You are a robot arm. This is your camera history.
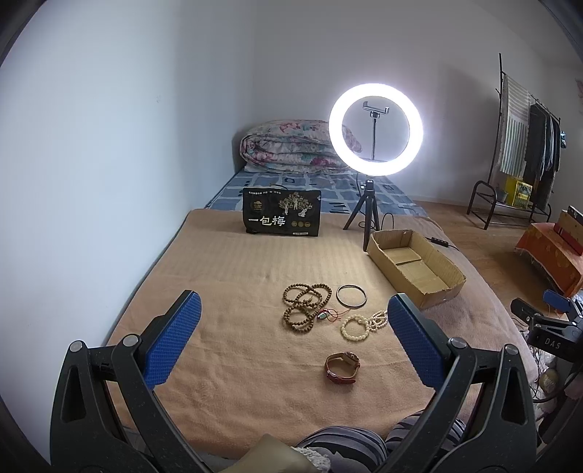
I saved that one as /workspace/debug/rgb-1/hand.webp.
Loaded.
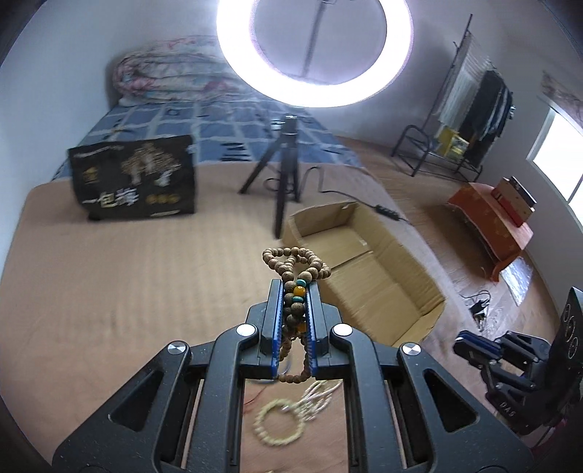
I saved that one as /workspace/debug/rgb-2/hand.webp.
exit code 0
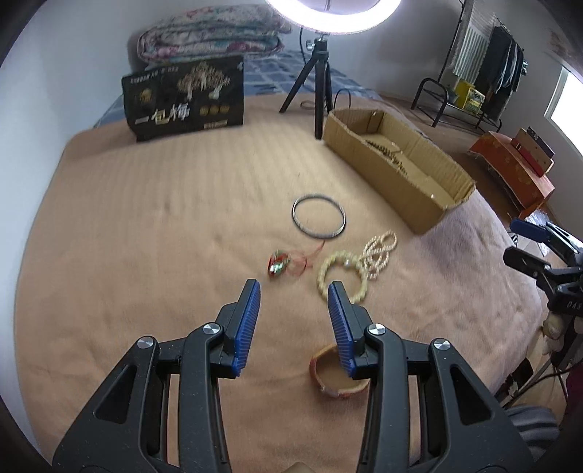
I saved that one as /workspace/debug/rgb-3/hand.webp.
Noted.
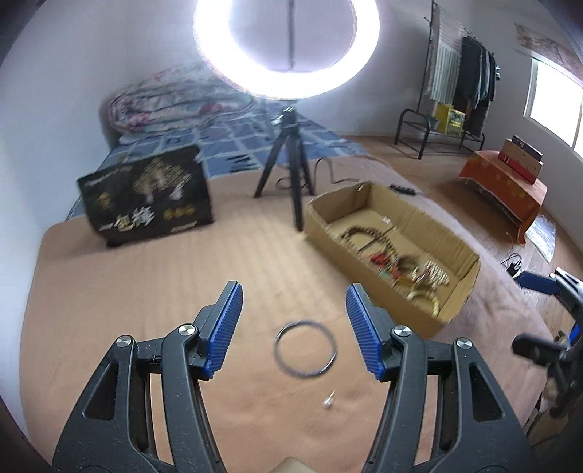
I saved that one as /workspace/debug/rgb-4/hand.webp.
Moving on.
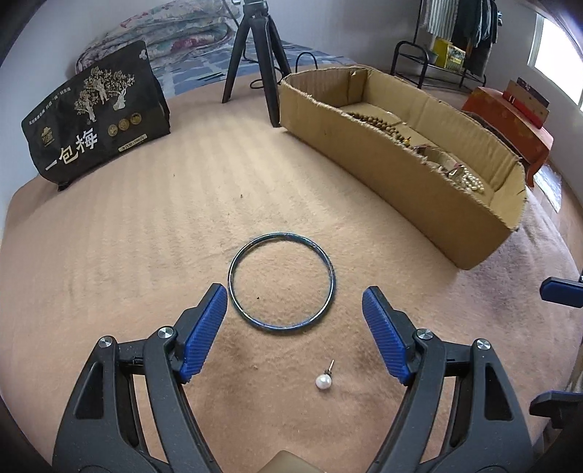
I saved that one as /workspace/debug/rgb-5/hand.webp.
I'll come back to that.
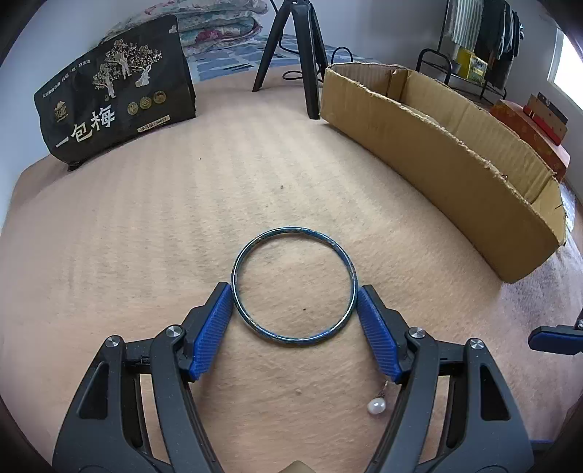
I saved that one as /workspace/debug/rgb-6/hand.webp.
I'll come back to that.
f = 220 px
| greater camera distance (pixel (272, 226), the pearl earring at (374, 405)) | pixel (272, 226) |
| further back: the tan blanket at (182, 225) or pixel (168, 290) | the tan blanket at (182, 225) |
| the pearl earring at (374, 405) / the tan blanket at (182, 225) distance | 15.9 cm |
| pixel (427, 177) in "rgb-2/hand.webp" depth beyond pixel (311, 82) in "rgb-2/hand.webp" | 153.5 cm |
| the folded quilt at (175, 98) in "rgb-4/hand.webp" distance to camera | 77.3 cm |
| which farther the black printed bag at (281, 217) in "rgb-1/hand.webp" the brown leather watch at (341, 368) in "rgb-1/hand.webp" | the black printed bag |
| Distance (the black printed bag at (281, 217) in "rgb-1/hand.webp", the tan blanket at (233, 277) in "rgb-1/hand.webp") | 24.3 cm |
